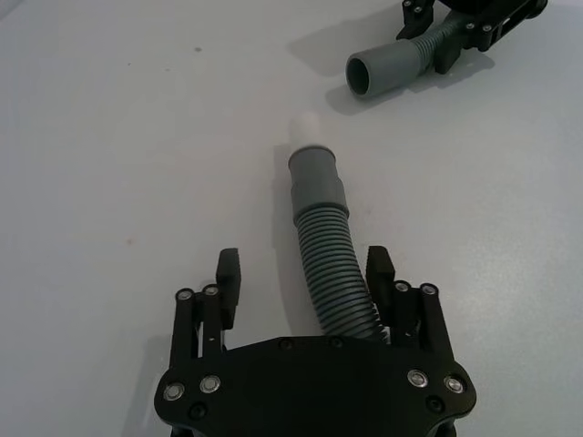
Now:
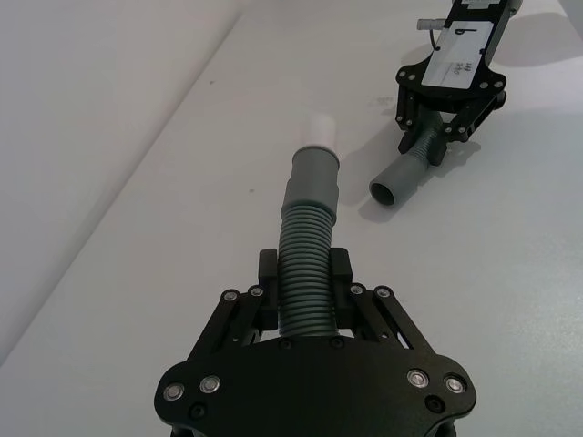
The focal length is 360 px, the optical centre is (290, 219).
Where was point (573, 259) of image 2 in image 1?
[574, 206]
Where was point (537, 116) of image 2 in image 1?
[557, 50]
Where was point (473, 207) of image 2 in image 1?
[474, 127]
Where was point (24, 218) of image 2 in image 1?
out of view
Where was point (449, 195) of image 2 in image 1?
[450, 108]
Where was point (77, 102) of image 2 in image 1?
out of view
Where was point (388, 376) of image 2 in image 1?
on the gripper
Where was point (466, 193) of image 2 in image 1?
[469, 111]
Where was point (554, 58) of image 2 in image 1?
out of view
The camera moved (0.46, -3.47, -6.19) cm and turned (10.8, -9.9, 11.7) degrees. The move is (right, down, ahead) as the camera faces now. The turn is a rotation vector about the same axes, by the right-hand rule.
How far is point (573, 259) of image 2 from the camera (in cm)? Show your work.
Match in image 1: (574, 206)
Lens distortion: small
Corrected for the turn = (574, 206) rotated by (-10.8, 9.9, -11.7) degrees = (687, 203)
Shift in x = 687 - 573 = 114 px
Pixels from centre = 687 - 290 = 397 px
Depth = (focal length * move right - pixels from centre * move ahead) / shift = (360 * 0.46 - 397 * (-6.19)) / 114 = (165.6 - (-2457.43)) / 114 = 2623.03 / 114 = 23.0 cm
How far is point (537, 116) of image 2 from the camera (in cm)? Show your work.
Match in image 1: (557, 50)
Lens distortion: small
Corrected for the turn = (557, 50) rotated by (-10.8, 9.9, -11.7) degrees = (599, 51)
Shift in y = 51 - 116 = -65 px
Pixels from centre = 51 - 219 = -168 px
Depth = (focal length * move down - pixels from centre * move ahead) / shift = (360 * (-3.47) - (-168) * (-6.19)) / (-65) = (-1249.2 - 1039.92) / (-65) = -2289.12 / (-65) = 35.2 cm
